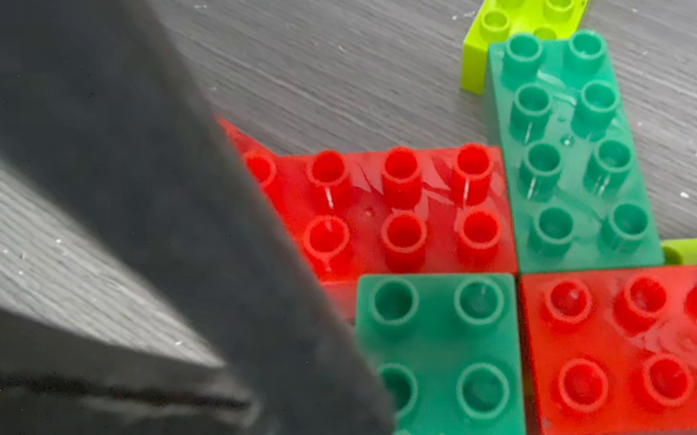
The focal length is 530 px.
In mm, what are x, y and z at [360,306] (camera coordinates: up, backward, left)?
(-16, -99, -3)

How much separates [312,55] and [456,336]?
0.438 ft

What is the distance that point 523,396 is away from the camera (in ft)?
0.30

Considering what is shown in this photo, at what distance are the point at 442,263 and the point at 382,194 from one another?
0.067ft

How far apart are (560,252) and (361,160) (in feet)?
0.16

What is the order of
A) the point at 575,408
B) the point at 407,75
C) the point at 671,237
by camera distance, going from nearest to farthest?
the point at 575,408, the point at 671,237, the point at 407,75

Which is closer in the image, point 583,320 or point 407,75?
point 583,320

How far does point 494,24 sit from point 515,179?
71mm

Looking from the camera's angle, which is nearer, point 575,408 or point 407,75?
point 575,408

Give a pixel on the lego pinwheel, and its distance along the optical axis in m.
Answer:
(535, 287), 0.097 m

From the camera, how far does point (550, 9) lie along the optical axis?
0.16 metres

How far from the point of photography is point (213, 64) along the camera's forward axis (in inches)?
8.05

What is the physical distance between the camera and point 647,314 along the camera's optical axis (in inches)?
3.40

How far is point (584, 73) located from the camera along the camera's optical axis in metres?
0.13

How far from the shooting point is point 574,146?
11.7 cm

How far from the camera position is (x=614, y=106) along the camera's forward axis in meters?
0.11

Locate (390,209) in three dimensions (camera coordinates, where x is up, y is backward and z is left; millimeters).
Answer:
(1, -116, -10)

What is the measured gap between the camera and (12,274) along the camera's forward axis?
0.566ft
